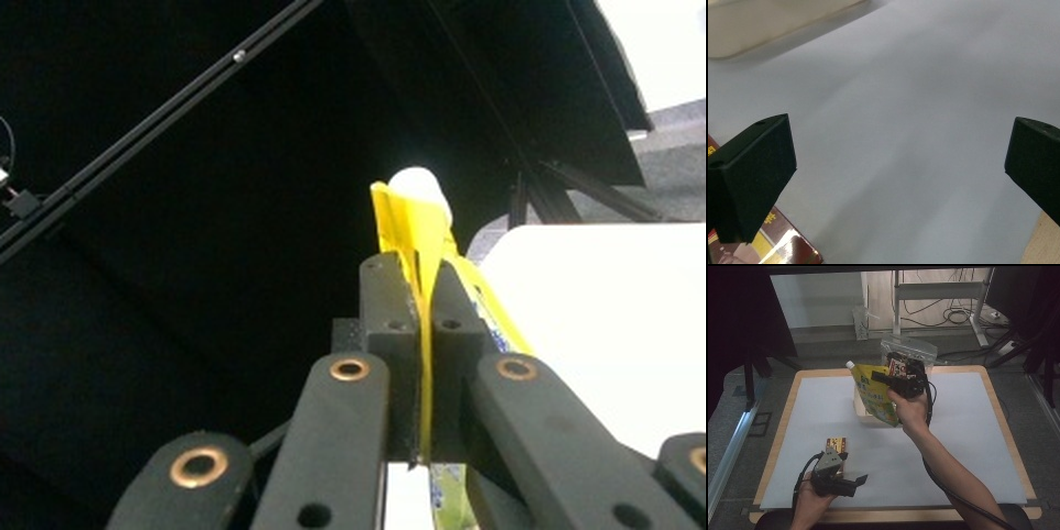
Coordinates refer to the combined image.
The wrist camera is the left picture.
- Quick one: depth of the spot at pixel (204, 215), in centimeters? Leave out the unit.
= 108
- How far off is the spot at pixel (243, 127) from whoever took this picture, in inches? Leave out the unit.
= 43
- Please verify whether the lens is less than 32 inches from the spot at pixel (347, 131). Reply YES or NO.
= NO.
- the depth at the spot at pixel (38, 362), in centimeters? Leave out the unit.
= 94
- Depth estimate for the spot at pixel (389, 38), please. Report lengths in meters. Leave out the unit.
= 1.23
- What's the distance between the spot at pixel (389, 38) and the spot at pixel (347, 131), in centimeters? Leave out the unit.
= 27
